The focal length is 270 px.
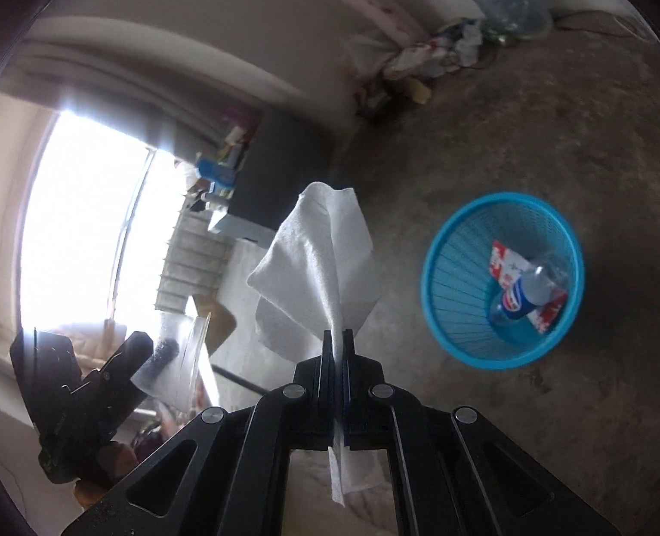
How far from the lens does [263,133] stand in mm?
1015

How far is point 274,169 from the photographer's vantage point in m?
1.04

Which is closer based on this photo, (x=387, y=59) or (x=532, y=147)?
(x=532, y=147)

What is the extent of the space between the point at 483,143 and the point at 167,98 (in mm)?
1399

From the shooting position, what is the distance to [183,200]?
2028 mm

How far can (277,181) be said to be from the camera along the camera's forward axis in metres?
1.05

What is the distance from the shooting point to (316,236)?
0.485ft

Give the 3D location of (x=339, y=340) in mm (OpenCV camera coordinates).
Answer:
(4, 30, 107)

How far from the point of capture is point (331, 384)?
0.09 metres

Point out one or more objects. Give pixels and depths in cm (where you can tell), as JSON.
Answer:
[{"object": "basket", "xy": [445, 293], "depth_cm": 40.5}, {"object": "plastic bottle", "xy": [527, 293], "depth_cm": 31.6}, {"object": "red-and-white wrapper", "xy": [506, 261], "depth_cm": 38.4}, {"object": "white paper tissue", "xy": [316, 267], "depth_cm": 13.4}, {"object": "cup", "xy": [183, 353]}]

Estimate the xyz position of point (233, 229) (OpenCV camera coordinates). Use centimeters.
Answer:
(-43.1, -17.2, 112.2)

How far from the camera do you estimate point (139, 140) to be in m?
0.96

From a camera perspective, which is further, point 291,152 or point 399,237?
point 291,152

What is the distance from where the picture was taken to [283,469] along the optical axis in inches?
2.03

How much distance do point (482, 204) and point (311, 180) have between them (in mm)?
912

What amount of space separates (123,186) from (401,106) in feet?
7.66

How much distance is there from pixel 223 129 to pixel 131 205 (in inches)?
52.40

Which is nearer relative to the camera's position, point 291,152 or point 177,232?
point 291,152
